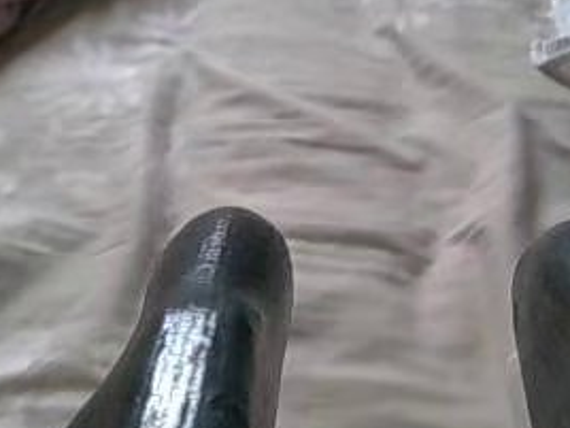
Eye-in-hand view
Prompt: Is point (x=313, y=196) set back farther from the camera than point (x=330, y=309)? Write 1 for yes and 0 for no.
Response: 1

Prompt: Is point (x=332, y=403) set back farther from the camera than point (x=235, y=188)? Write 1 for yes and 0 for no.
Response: 0

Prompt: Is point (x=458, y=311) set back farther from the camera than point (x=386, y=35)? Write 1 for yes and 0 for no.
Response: 0

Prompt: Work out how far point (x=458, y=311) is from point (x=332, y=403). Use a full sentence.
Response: In the real scene, point (x=458, y=311) and point (x=332, y=403) are separated by 8.6 cm, point to point.

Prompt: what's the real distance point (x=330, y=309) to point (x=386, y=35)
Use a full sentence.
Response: The estimated distance from point (x=386, y=35) to point (x=330, y=309) is 28.5 cm.

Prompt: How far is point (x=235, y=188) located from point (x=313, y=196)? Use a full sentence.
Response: Taking depth into account, point (x=235, y=188) and point (x=313, y=196) are 4.6 cm apart.

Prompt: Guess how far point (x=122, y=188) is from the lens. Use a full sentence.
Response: The depth of point (x=122, y=188) is 49.3 cm.

